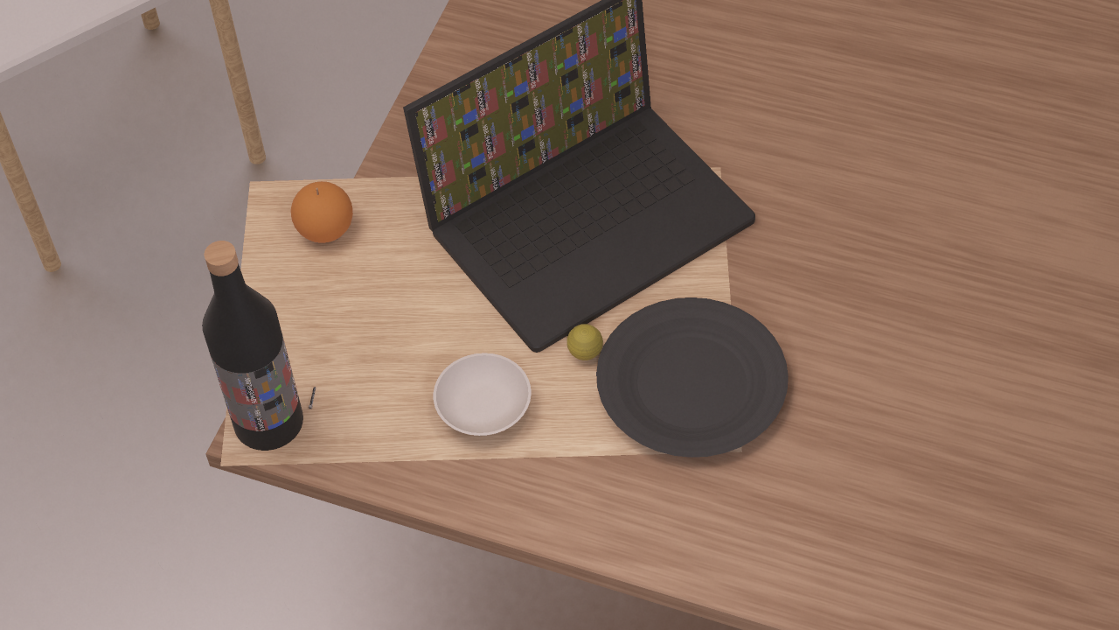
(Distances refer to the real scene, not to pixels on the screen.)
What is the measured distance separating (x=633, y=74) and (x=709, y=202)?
0.177m

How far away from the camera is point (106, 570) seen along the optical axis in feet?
9.302

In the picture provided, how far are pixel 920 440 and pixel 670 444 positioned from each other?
0.872ft

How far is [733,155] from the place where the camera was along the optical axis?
2320mm

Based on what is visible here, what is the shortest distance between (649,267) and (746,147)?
0.718 feet

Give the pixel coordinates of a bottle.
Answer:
[249, 356]

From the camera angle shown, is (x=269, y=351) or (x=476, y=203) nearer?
(x=269, y=351)

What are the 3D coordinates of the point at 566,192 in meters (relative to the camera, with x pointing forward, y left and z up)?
(2.279, -0.008, 0.142)

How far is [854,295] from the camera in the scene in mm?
2197

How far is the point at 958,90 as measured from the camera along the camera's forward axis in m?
2.366

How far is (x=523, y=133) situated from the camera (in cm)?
224.3

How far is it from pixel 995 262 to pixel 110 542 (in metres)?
1.374

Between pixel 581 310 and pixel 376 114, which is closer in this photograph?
pixel 581 310

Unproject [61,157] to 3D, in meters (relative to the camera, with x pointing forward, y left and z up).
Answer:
(3.292, 0.836, 0.265)

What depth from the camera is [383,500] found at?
81.27 inches

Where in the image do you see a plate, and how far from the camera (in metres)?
[691, 377], 2.135 metres

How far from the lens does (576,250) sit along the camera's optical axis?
7.319 feet

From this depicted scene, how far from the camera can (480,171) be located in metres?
2.240
